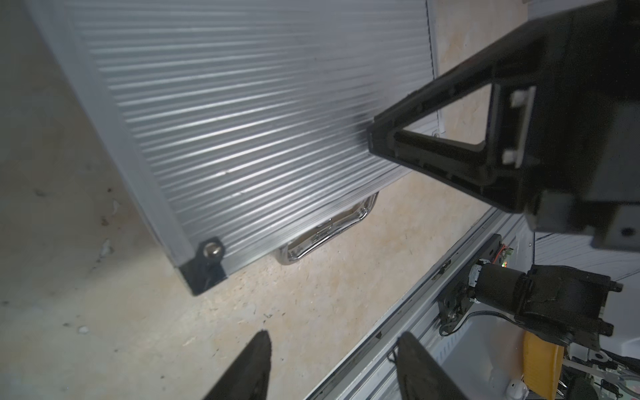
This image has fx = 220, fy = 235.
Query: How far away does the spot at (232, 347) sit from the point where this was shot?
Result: ~165 mm
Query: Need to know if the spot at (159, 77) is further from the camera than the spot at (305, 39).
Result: no
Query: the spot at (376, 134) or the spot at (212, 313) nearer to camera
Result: the spot at (376, 134)
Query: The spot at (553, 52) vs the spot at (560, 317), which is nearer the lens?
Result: the spot at (553, 52)
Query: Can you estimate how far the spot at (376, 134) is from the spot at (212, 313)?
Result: ~153 mm
